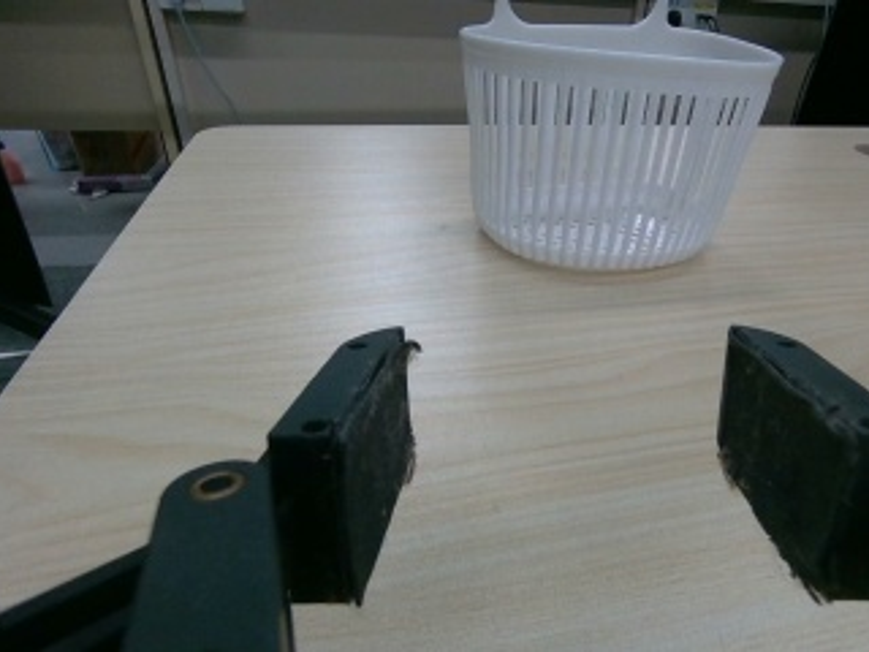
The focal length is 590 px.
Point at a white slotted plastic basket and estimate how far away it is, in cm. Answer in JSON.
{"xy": [617, 145], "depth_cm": 24.3}
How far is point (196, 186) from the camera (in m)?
0.334
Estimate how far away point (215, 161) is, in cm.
37.1
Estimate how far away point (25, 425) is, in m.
0.172
